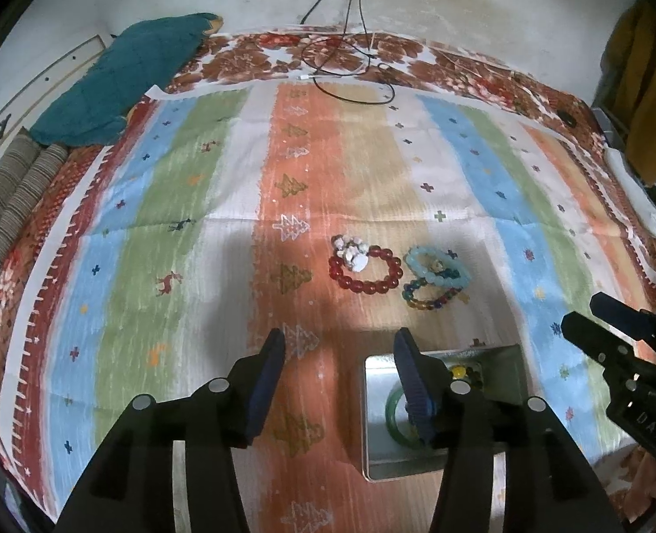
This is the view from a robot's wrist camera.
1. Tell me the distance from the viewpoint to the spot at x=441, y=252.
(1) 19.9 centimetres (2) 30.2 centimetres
2
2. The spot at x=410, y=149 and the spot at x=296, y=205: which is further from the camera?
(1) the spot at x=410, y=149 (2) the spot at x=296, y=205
1
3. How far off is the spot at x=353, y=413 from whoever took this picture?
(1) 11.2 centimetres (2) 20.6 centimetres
2
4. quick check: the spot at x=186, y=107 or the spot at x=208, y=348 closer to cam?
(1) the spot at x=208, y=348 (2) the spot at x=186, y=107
1
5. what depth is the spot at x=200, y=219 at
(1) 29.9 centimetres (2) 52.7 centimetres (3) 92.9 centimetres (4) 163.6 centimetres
1
